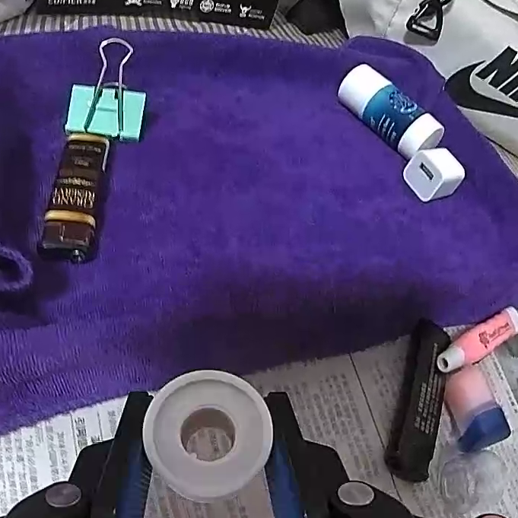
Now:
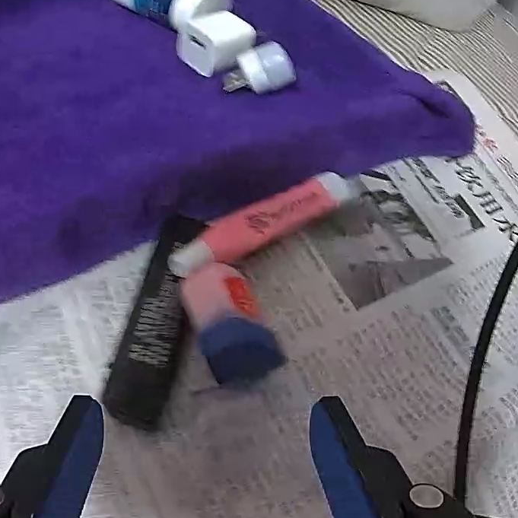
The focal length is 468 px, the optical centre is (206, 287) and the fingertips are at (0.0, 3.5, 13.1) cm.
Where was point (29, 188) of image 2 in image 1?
[300, 259]
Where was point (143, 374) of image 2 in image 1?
[421, 440]
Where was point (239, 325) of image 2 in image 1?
[496, 415]
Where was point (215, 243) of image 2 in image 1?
[466, 350]
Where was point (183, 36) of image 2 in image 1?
[412, 161]
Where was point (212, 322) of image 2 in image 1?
[479, 409]
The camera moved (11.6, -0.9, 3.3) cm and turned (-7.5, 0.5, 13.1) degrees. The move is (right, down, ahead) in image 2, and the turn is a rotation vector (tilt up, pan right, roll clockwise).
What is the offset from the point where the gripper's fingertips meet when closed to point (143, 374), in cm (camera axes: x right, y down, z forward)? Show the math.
Same point in image 1: (421, 440)
Lens distortion: too large to triangulate
Estimated depth ≈ 14.5 cm
Right of the camera = (x - centre x) * depth / focal length = (143 - 206) * 14.5 / 468 = -2.0 cm
Down from the camera = (y - centre y) * depth / focal length = (374 - 287) * 14.5 / 468 = 2.7 cm
Offset = (right, down, depth) - fingertips = (-2.0, 2.7, 14.5) - (0.0, 3.5, 13.1) = (-2.0, -0.8, 1.4) cm
Would the fingertips close on that exact spot? no
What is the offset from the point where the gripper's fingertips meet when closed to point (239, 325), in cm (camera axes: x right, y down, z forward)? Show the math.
Same point in image 1: (496, 415)
Lens distortion: too large to triangulate
Estimated depth ≈ 13.7 cm
Right of the camera = (x - centre x) * depth / focal length = (239 - 206) * 13.7 / 468 = 1.0 cm
Down from the camera = (y - centre y) * depth / focal length = (325 - 287) * 13.7 / 468 = 1.1 cm
Offset = (right, down, depth) - fingertips = (1.0, 1.1, 13.7) - (0.0, 3.5, 13.1) = (1.0, -2.4, 0.6) cm
Would the fingertips close on that exact spot? no
